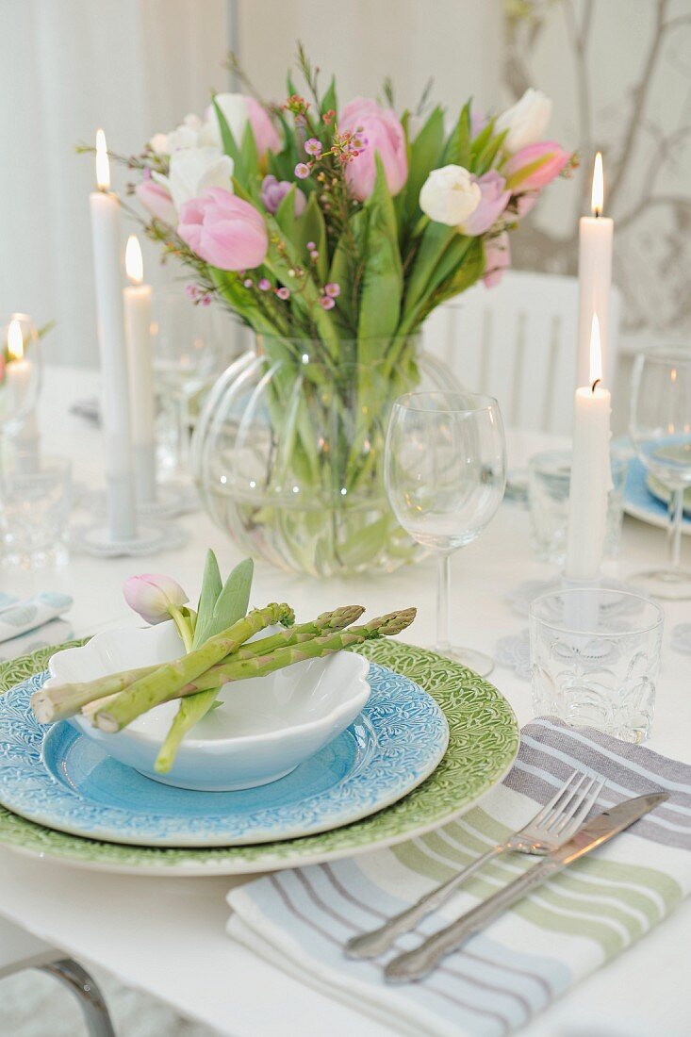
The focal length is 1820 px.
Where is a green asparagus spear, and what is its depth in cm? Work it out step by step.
Position in the image: (119, 683)
Edges: (34, 707), (361, 614)
Size in pixels = √((361 - 34)² + (707 - 614)²) = 340 px
True size ≈ 18.1 cm
Distance = focal length · true size / size in pixels = 1820 · 18.1 / 340 = 96.9 cm
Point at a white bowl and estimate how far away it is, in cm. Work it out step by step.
Position in the image: (235, 725)
Edges: (48, 684), (350, 722)
Size in pixels = √((350 - 48)² + (722 - 684)²) = 304 px
True size ≈ 17.6 cm
Distance = focal length · true size / size in pixels = 1820 · 17.6 / 304 = 105.4 cm
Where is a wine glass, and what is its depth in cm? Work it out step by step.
Position in the image: (446, 484)
Edges: (440, 392), (454, 660)
Size in pixels = √((454 - 440)² + (660 - 392)²) = 268 px
True size ≈ 17.7 cm
Distance = focal length · true size / size in pixels = 1820 · 17.7 / 268 = 120.2 cm
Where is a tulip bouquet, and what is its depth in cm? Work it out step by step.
Position in the image: (334, 277)
Edges: (268, 555), (388, 90)
Size in pixels = √((388 - 268)² + (555 - 90)²) = 480 px
True size ≈ 35.6 cm
Distance = focal length · true size / size in pixels = 1820 · 35.6 / 480 = 135.0 cm
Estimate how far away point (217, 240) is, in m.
1.25
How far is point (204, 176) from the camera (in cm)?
127.1
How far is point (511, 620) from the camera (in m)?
1.33
